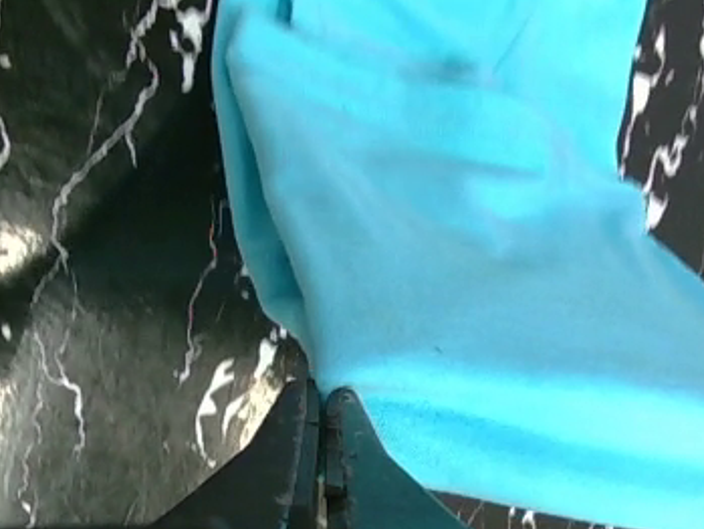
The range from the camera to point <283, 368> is 301 millimetres.
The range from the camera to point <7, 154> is 243 millimetres.
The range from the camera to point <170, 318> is 275 millimetres.
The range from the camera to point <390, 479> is 98 millimetres.
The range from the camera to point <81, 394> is 259 millimetres.
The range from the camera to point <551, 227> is 302 millimetres.
